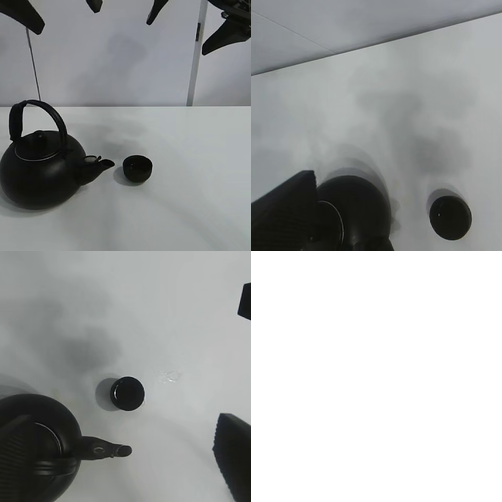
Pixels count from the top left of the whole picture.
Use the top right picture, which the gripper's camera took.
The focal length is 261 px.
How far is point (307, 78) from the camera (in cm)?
50.4
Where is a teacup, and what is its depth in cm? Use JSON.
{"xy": [450, 217], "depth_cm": 33.2}
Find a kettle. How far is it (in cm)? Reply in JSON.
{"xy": [352, 213], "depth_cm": 31.8}
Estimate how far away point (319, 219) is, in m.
0.31
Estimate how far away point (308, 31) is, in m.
0.43
